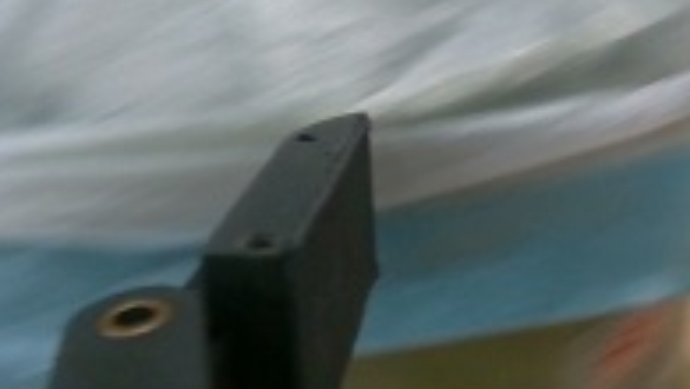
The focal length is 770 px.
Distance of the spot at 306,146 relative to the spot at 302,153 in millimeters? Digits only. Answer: 2
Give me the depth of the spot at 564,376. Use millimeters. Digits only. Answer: 184
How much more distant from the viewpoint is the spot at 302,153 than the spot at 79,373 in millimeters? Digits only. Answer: 24
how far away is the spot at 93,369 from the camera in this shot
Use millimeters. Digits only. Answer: 70
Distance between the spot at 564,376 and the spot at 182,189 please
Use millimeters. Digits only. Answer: 103
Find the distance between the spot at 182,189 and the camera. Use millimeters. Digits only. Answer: 136
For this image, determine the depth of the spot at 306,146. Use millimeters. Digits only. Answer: 95
